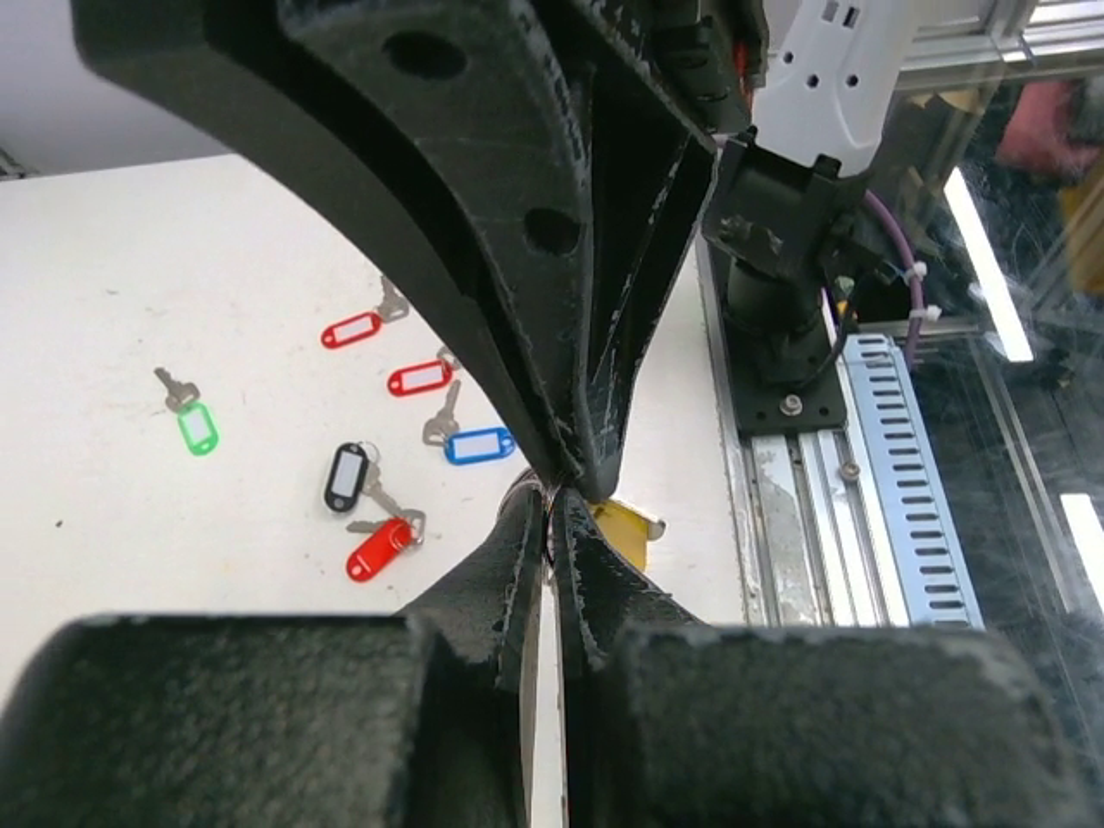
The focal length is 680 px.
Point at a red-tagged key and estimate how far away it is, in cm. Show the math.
Position in the image: (392, 539)
Edges: (350, 575), (407, 525)
Apparent size = √((407 - 350)² + (575 - 525)²) = 76 px
Actual size ≈ 4.7 cm
Depth = focal length × actual size / apparent size = 680 × 4.7 / 76 = 42.1 cm
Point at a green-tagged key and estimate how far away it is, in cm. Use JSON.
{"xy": [194, 418], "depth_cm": 50.5}
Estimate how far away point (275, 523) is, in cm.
45.3
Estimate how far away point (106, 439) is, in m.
0.506
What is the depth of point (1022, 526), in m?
0.392
